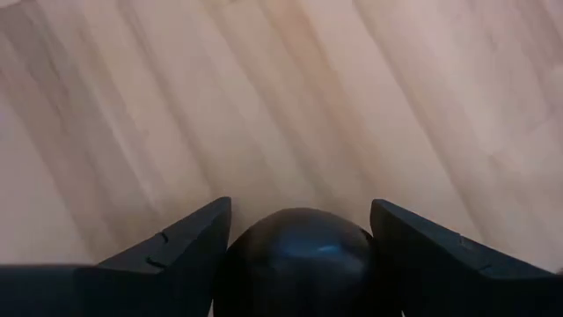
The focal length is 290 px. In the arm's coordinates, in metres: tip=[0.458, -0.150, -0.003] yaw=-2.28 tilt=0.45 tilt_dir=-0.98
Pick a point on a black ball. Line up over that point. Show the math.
Black ball: pixel (299, 255)
Spot straight below the gripper: (306, 208)
Error right in the picture ≈ -0.009 m
Error up in the picture ≈ -0.009 m
Picture right, in the arm's axes = (cos(yaw), sin(yaw)) = (cos(-2.28), sin(-2.28)) = (-0.651, -0.759)
Picture up, in the arm's axes = (-sin(yaw), cos(yaw)) = (0.759, -0.651)
Move = error right × picture right + error up × picture up = -0.009 × (-0.651, -0.759) + (-0.009) × (0.759, -0.651) = (-0.001, 0.013) m
New position = tip + move = (0.458, -0.150) + (-0.001, 0.013) = (0.457, -0.137) m
Length of the move = √((-0.001)² + 0.013²) = 0.013 m
Lined up already (within 0.02 m)? 0.013 < 0.02, so yes
